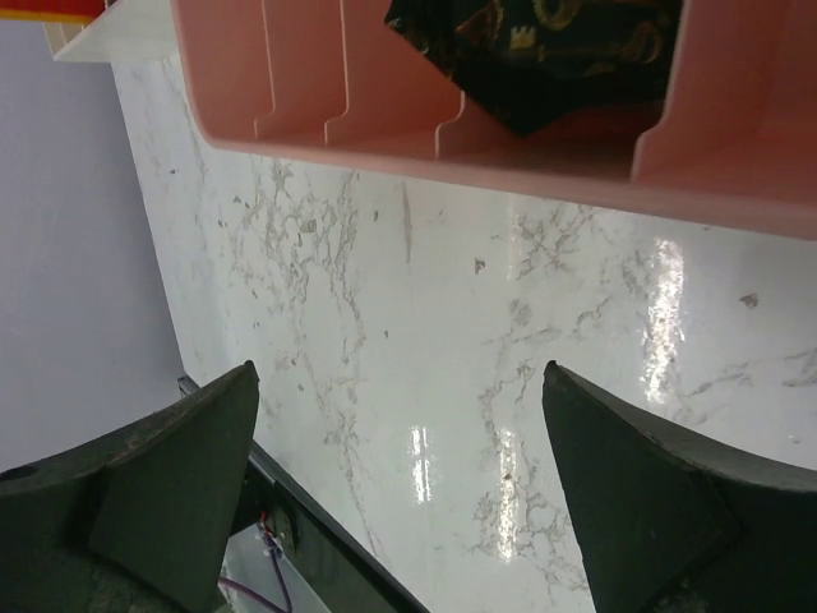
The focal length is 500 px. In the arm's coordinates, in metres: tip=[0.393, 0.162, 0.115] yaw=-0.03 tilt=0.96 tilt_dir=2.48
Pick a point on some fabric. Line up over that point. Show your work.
Fabric: at (538, 60)
Where the gripper would land: (582, 298)
Error right in the image ≈ 0.039 m (as if seen from straight overhead; perspective puts the point's pixel left of the landing spot)
Error up in the image ≈ 0.082 m
Image right, in the arm's axes = (cos(yaw), sin(yaw)) = (cos(-0.03), sin(-0.03)) = (1.000, -0.030)
Image up, in the arm's axes = (-sin(yaw), cos(yaw)) = (0.030, 1.000)
Move = error right * image right + error up * image up = 0.039 * (1.000, -0.030) + 0.082 * (0.030, 1.000) = (0.041, 0.081) m
Target = tip + move = (0.393, 0.162) + (0.041, 0.081) = (0.434, 0.243) m
Distance to move = sqrt(0.041^2 + 0.081^2) = 0.091 m
Lined up before moving (within 0.02 m)? 0.091 >= 0.02, so no
